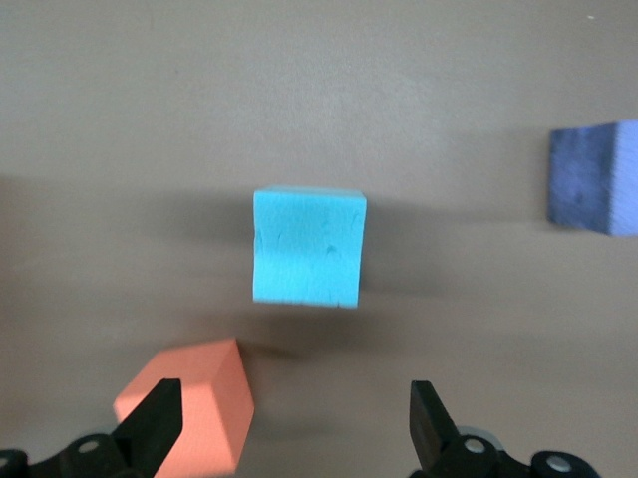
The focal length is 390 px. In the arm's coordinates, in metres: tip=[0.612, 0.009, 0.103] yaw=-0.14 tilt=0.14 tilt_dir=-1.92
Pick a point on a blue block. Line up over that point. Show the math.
Blue block: pixel (309, 229)
Spot straight below the gripper: (311, 296)
Gap right in the image ~ 0.004 m
Gap up in the image ~ 0.059 m
Image right, in the arm's axes = (cos(yaw), sin(yaw)) = (cos(-0.14), sin(-0.14)) = (0.990, -0.140)
Image up, in the arm's axes = (-sin(yaw), cos(yaw)) = (0.140, 0.990)
Move = gap right * image right + gap up * image up = 0.004 * (0.990, -0.140) + 0.059 * (0.140, 0.990) = (0.012, 0.058) m
New position = tip + move = (0.612, 0.009) + (0.012, 0.058) = (0.624, 0.067) m
Distance to move = sqrt(0.012**2 + 0.058**2) = 0.059 m
Lined up before the move (within 0.02 m)? 0.059 >= 0.02, so no
